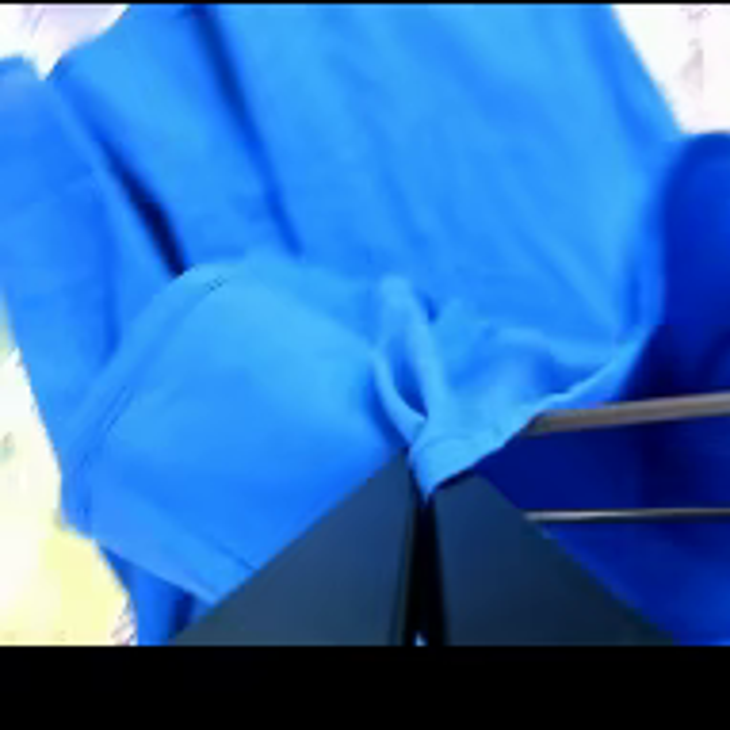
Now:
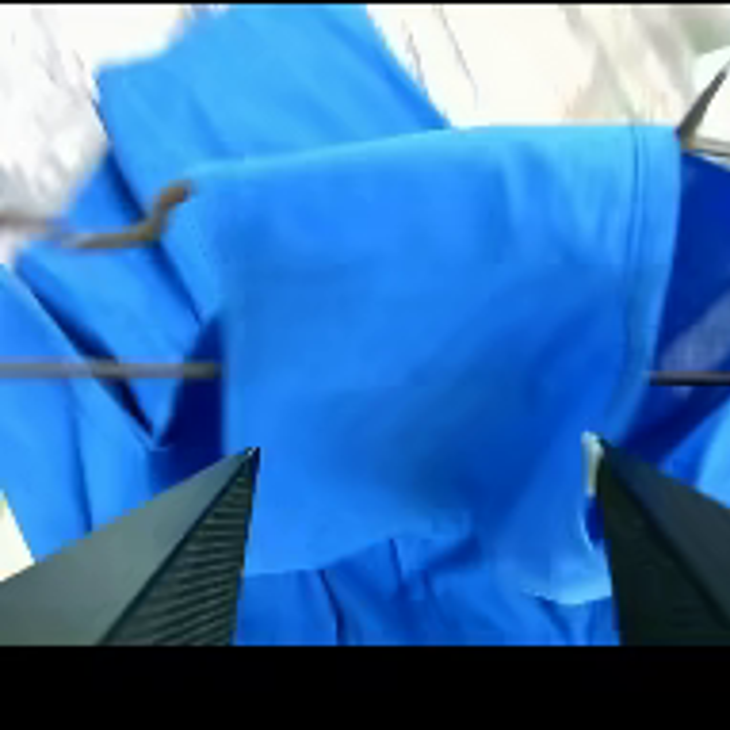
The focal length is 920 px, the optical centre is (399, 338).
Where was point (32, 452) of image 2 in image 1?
[51, 313]
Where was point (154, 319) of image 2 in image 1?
[209, 167]
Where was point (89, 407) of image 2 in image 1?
[124, 266]
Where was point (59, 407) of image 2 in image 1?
[87, 261]
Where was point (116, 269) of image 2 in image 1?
[169, 99]
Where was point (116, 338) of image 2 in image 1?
[162, 185]
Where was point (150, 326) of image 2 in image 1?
[204, 176]
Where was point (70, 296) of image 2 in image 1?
[111, 126]
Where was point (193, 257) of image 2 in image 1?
[263, 97]
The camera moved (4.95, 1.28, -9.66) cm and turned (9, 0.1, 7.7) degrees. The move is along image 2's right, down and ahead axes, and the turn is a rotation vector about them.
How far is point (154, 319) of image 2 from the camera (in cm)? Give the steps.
Match in image 1: (209, 167)
Lens distortion: small
Without the rotation = (209, 167) rotated by (-9, -0.1, -7.7) degrees = (199, 340)
Disparity in x = 199 - 154 = 45 px
Pixels from centre = 199 - 399 = -200 px
Depth = (focal length * move right - pixels from centre * move ahead) / disparity = (920 * 4.95 - (-200) * (-9.66)) / 45 = (4554 - 1932) / 45 = 2622 / 45 = 58.3 cm
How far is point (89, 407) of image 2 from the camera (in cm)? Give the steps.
Match in image 1: (124, 266)
Lens distortion: small
Without the rotation = (124, 266) rotated by (-9, -0.1, -7.7) degrees = (124, 448)
Disparity in y = 448 - 407 = 41 px
Pixels from centre = 448 - 338 = 110 px
Depth = (focal length * move down - pixels from centre * move ahead) / disparity = (920 * 1.28 - 110 * (-9.66)) / 41 = (1177.6 - (-1062.6)) / 41 = 2240.2 / 41 = 54.6 cm
